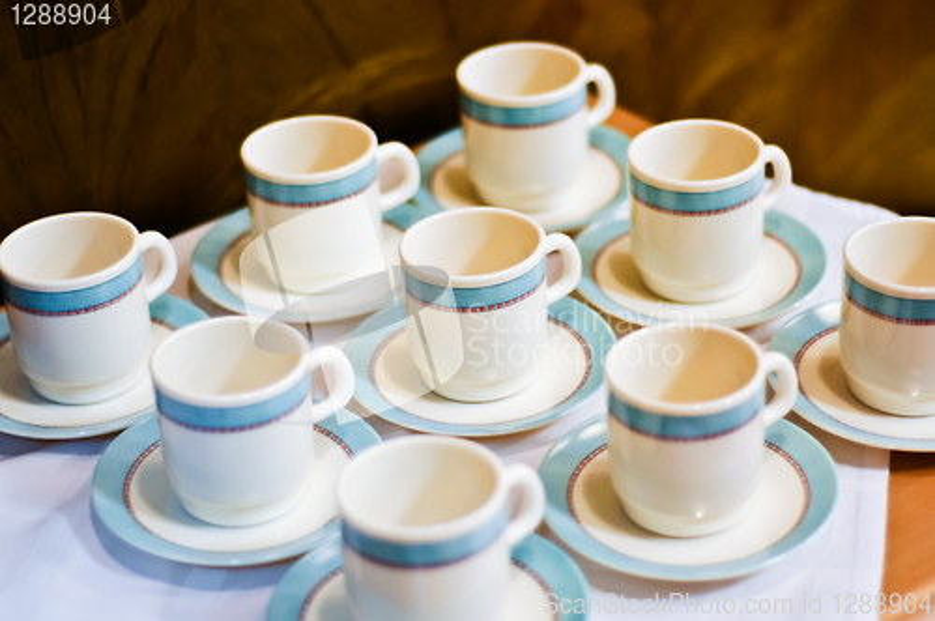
Operator: Does the camera see the white saucer at (x=689, y=558) from a shorter distance than the spot at (x=202, y=62)? (Y/N)
Robot: Y
Operator: Please tell me the depth of the white porcelain teacup at (x=690, y=425) as seen from the camera. No need to be exact. Spell it out.
Robot: Seven hundred fifty-three millimetres
Operator: The spot at (x=799, y=274) is how far from the camera? No need to be exact. Spell it out.
Robot: Nine hundred ninety-two millimetres
Operator: how far away is the spot at (x=186, y=446) from the camera in this shot
No need to be exact. Spell it out.
Robot: Seven hundred eighty-five millimetres
Operator: Camera-to-spot at (x=113, y=509) range? No need to be exact. Spell it out.
Robot: Eight hundred twenty-one millimetres
